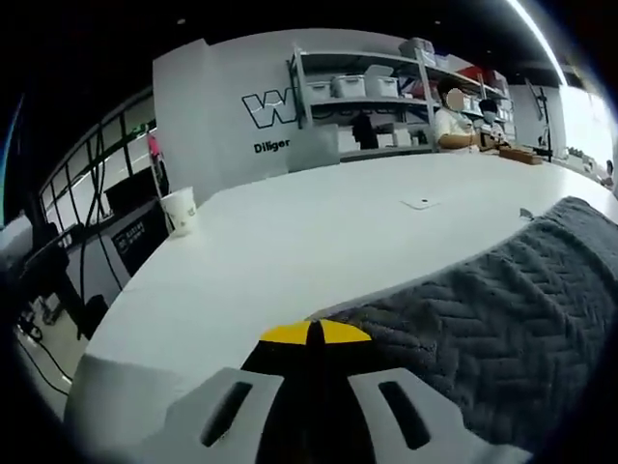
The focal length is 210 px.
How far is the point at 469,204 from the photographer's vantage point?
24.3cm

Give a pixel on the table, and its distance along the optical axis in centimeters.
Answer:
(320, 243), 22.2 centimeters

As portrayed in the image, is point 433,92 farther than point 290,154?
Yes

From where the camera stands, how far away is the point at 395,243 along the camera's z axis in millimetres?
193

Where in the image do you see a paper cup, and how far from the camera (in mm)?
(179, 210), 325 mm

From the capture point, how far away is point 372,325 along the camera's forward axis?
0.355 feet

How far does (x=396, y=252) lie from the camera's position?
0.178 metres

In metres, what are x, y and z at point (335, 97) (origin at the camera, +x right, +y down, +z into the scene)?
(0.238, -1.402, 1.796)

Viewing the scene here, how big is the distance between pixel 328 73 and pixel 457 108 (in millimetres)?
1621

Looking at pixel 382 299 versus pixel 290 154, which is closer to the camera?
pixel 382 299

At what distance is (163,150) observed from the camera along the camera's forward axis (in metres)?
1.791

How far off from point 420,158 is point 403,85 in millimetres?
2436

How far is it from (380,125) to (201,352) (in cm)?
291.5

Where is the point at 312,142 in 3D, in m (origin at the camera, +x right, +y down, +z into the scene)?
(-0.002, -0.752, 1.614)

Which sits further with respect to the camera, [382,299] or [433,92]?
[433,92]

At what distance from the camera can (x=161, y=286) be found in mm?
186

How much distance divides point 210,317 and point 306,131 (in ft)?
5.768

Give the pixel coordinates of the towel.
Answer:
[502,329]

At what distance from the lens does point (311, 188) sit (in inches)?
18.35

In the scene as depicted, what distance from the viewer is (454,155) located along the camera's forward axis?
783mm
